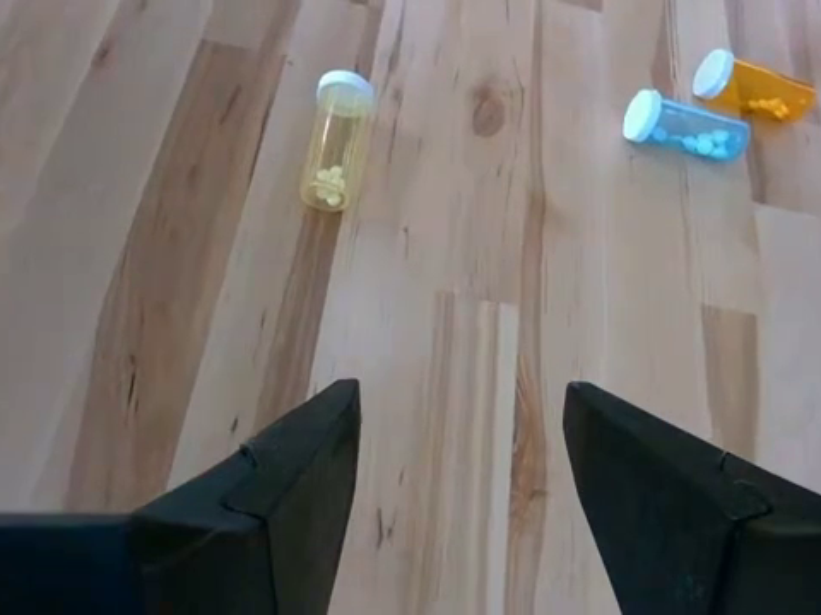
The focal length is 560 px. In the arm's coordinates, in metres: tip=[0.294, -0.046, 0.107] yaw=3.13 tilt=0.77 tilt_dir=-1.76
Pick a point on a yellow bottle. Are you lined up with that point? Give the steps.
Yellow bottle: pixel (334, 159)
Where the gripper would land if lowered vertically: (396, 480)
Offset right in the picture ≈ -0.034 m
Offset up in the picture ≈ 0.148 m
Picture right, in the arm's axes = (cos(yaw), sin(yaw)) = (cos(3.13), sin(3.13)) = (-1.000, 0.012)
Picture up, in the arm's axes = (-sin(yaw), cos(yaw)) = (-0.012, -1.000)
Move = offset right × picture right + offset up × picture up = -0.034 × (-1.000, 0.012) + 0.148 × (-0.012, -1.000) = (0.032, -0.148) m
Target = tip + move = (0.294, -0.046) + (0.032, -0.148) = (0.326, -0.194) m
Length of the move = √(0.032² + (-0.148)²) = 0.151 m
Lined up (within 0.02 m)? 0.151 ≥ 0.02, so no
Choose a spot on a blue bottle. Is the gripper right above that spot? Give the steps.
Blue bottle: pixel (664, 122)
Where the gripper would land if lowered vertically: (396, 480)
Offset right in the picture ≈ 0.136 m
Offset up in the picture ≈ 0.182 m
Picture right, in the arm's axes = (cos(yaw), sin(yaw)) = (cos(3.13), sin(3.13)) = (-1.000, 0.012)
Picture up, in the arm's axes = (-sin(yaw), cos(yaw)) = (-0.012, -1.000)
Move = offset right × picture right + offset up × picture up = 0.136 × (-1.000, 0.012) + 0.182 × (-0.012, -1.000) = (-0.138, -0.180) m
Target = tip + move = (0.294, -0.046) + (-0.138, -0.180) = (0.156, -0.226) m
Length of the move = √((-0.138)² + (-0.180)²) = 0.227 m
Lined up (within 0.02 m)? 0.227 ≥ 0.02, so no
